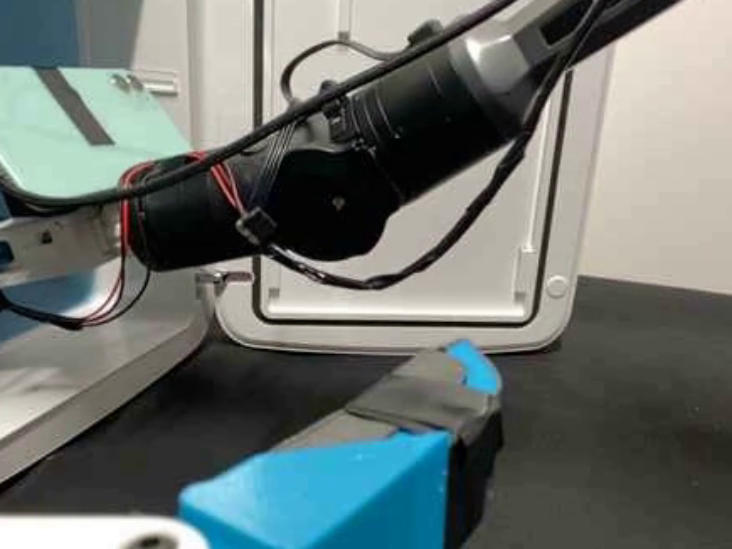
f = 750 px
### please estimate depth for the point at (x=93, y=282)
Measure in meters. Number only.
0.545

### How much distance separates the camera from the point at (x=564, y=541)? Measure in meters. Number only.
0.359

### Q: distance between the point at (x=636, y=71) and the point at (x=270, y=105)? Measure in meters. Number only.
0.353

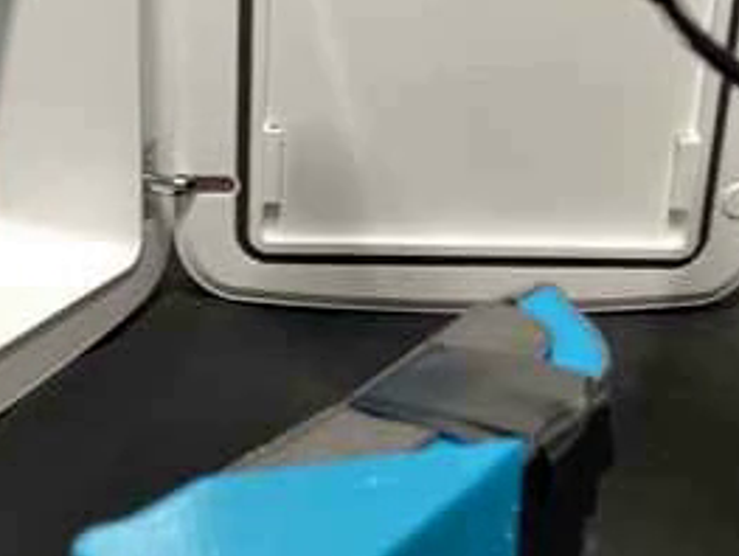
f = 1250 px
### please estimate depth for the point at (x=231, y=307)
Measure in meters. Number only.
0.558

### How much distance separates the camera from the point at (x=150, y=203)? Measure in meters. Number only.
0.537

### Q: distance between the point at (x=684, y=405) and the point at (x=642, y=178)? Measure in meters. Number only.
0.114

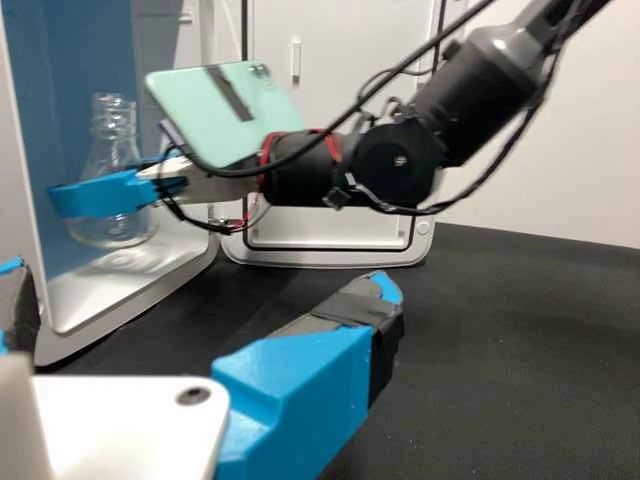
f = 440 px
### please estimate depth for the point at (x=488, y=353)
Measure in meters. Number only.
0.398

### How much distance separates the camera from the point at (x=91, y=36)? Measure in meters. Number only.
0.488

### Q: distance between the point at (x=490, y=380) and the point at (x=91, y=36)? Measure in meters. Number only.
0.521

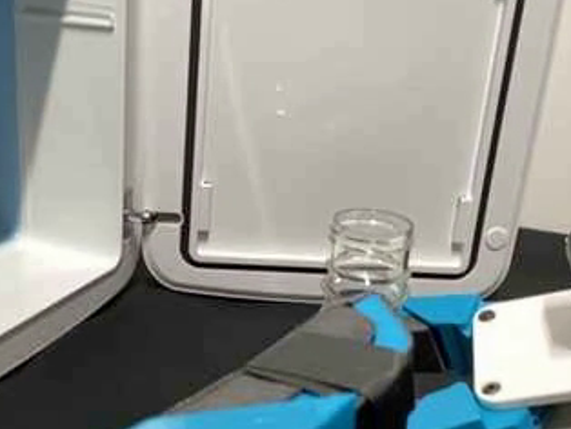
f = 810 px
### please estimate depth for the point at (x=35, y=217)
Measure in meters. Number only.
0.564

### How much distance separates the camera from the point at (x=295, y=8)? Measure in meters. Number only.
0.521

### Q: distance between the point at (x=35, y=217) and the point at (x=148, y=33)? Measure in meters. Number only.
0.154

